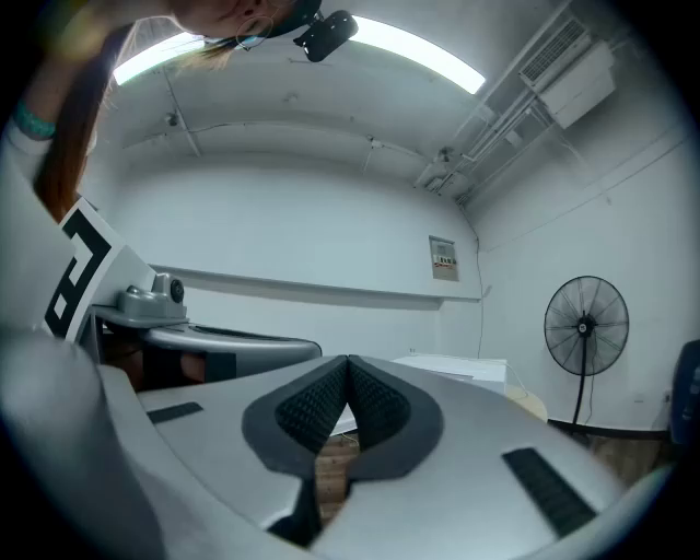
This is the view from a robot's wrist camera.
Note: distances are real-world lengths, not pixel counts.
Report the point-to-point distance between point (491,225) and point (480,369). Reply in plain English. The distance of point (491,225) from point (480,369) is about 2.16 meters.
Say the depth of point (477,290). Reply in plain English. The distance from the camera to point (477,290) is 1.81 meters.
how far away is point (366,301) from the camera in this shot
Reply in plain English. Looking through the camera, point (366,301) is about 1.61 meters away.
